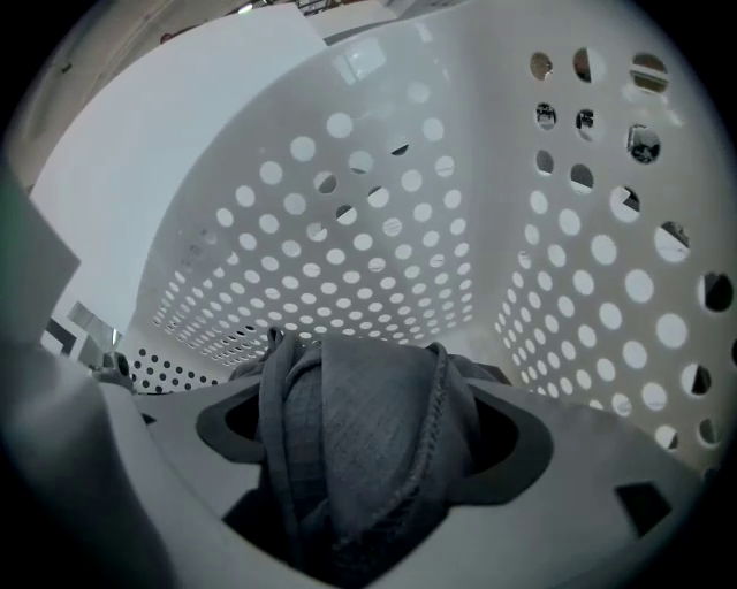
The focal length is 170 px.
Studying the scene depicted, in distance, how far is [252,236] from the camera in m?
0.074

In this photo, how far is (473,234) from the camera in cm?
8.5

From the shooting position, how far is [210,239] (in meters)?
0.070

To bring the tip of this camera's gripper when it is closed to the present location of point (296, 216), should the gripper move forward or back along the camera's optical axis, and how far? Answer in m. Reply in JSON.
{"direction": "back", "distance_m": 0.035}

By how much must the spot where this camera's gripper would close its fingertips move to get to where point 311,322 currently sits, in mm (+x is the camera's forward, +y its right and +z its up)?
(16, -33, 31)

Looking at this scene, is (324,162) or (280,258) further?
(280,258)

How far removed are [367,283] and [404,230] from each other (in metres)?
0.037

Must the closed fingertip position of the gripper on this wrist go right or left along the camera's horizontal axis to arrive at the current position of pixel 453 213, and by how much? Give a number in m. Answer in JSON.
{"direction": "right", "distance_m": 0.050}

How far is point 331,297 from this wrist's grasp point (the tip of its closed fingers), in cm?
5.2

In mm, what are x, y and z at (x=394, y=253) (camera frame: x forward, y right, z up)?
(90, 14, 21)

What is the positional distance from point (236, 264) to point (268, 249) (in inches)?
0.92

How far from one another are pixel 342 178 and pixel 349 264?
4.2cm

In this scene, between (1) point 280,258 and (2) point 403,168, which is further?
(1) point 280,258

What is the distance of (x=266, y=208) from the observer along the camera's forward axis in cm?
6.6

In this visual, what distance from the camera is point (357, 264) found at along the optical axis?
93 mm

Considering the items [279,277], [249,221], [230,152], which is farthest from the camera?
[279,277]

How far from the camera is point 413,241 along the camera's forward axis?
8.6 centimetres

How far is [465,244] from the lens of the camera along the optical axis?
90mm

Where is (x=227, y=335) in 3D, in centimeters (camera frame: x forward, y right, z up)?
(12.5, -12.1, -3.7)

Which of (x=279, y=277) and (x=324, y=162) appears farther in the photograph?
(x=279, y=277)

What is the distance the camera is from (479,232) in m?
0.084

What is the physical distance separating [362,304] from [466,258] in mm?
73

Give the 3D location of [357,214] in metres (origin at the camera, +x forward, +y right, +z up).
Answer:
(0.074, -0.004, 0.035)

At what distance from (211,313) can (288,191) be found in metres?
0.112

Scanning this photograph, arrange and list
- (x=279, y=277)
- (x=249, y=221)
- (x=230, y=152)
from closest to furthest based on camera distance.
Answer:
(x=230, y=152)
(x=249, y=221)
(x=279, y=277)

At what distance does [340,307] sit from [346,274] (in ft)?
0.092

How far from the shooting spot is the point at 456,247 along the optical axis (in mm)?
91
